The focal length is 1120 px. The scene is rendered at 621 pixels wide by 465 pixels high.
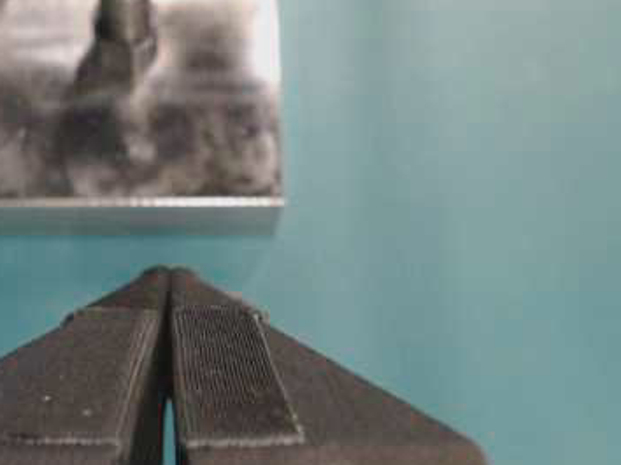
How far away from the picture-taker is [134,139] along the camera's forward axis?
1.012 feet

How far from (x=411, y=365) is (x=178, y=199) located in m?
0.080

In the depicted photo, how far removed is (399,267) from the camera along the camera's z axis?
12.86 inches

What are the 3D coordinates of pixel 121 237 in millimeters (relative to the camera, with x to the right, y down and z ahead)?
(-54, 1, 319)

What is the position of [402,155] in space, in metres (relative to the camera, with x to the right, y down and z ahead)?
(0.027, -0.023, 0.340)

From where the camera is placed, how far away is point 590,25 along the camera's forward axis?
1.193 ft

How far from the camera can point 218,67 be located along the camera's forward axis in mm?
319

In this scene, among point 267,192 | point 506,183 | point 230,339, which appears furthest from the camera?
point 506,183

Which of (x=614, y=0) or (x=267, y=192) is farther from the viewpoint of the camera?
(x=614, y=0)

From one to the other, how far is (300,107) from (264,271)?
0.054 metres

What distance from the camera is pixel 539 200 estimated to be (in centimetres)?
34.0

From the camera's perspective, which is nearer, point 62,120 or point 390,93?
point 62,120

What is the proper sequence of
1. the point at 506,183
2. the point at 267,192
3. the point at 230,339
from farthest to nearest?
1. the point at 506,183
2. the point at 267,192
3. the point at 230,339

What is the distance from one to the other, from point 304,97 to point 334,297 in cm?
6.4

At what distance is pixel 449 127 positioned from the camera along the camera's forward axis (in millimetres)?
345

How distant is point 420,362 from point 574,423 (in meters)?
0.045

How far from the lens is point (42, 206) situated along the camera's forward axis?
30.0 cm

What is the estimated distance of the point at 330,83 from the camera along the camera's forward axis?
0.345 meters

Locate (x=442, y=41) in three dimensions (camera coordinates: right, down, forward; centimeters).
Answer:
(4.1, -6.0, 35.5)

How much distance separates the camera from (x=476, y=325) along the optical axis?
0.323m

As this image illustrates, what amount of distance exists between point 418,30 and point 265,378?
26.5cm

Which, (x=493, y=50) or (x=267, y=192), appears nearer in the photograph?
(x=267, y=192)

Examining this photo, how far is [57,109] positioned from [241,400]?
22.7 cm
